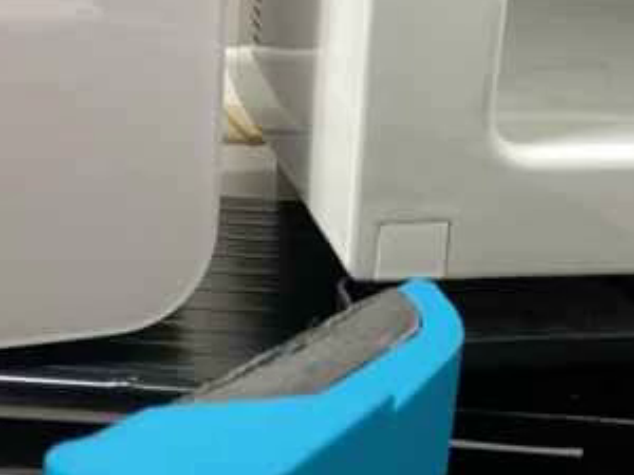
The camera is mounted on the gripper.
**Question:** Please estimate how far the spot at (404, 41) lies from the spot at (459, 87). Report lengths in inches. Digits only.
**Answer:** 0.8

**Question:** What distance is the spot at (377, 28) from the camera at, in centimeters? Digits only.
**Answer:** 23.1

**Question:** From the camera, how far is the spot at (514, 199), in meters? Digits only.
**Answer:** 0.259

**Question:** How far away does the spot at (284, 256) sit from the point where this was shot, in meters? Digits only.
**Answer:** 0.371

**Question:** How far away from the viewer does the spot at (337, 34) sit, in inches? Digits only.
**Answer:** 9.7

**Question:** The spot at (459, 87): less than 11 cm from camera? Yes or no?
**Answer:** No

